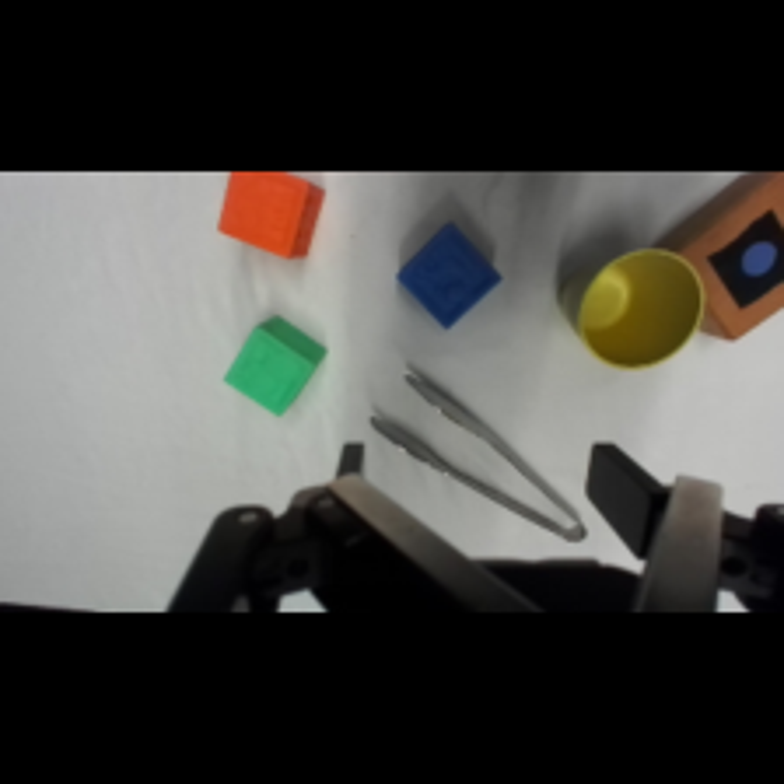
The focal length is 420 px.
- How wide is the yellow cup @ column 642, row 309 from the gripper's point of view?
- 94 mm.
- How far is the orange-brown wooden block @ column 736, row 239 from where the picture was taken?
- 298 mm.
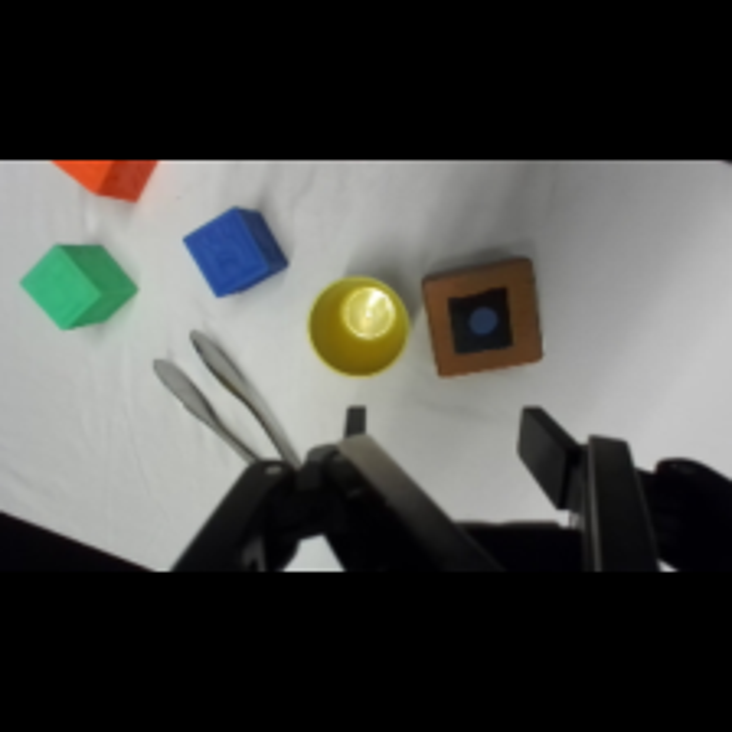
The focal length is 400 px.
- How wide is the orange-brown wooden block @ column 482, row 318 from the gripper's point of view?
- 84 mm.
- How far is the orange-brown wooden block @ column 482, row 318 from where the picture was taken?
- 330 mm.
